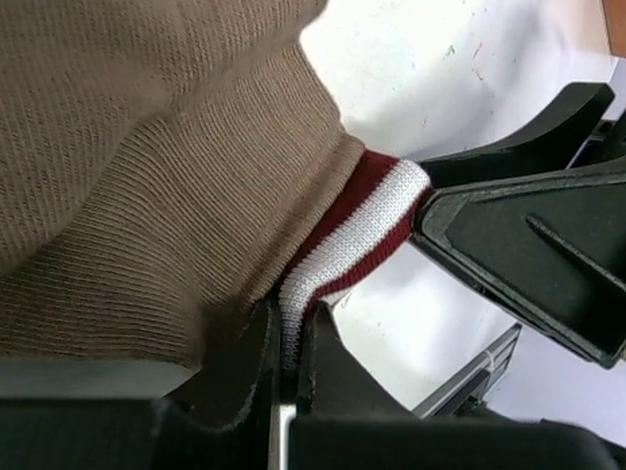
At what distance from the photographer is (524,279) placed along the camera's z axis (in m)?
0.16

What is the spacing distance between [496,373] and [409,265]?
1.558 ft

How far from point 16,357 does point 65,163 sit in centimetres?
3.7

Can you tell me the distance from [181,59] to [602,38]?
0.51m

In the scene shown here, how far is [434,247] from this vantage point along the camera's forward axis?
0.15 meters

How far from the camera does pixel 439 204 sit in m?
0.15

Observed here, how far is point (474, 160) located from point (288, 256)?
0.09 meters

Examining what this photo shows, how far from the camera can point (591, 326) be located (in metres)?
0.17

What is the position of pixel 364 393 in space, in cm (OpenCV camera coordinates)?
(0.8, 2.5, 8.1)

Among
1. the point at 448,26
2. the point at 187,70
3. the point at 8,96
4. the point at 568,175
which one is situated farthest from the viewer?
the point at 448,26

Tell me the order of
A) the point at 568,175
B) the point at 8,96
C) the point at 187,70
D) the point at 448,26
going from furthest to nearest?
the point at 448,26
the point at 568,175
the point at 187,70
the point at 8,96

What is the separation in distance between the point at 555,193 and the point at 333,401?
0.11 m

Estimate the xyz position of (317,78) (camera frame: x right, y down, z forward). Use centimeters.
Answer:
(0.1, -4.0, 13.5)

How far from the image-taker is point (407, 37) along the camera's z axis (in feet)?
0.58

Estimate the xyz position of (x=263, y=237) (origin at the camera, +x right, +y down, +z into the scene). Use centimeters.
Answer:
(-1.3, 0.1, 13.4)

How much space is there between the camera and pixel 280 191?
135 millimetres

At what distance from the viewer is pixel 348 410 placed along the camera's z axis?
0.07 meters

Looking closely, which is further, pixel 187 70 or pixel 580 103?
pixel 580 103

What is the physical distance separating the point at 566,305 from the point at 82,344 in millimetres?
142

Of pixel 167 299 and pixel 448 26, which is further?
pixel 448 26

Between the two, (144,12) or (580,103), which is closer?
(144,12)

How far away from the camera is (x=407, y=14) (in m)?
0.17

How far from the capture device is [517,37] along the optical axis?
275 mm
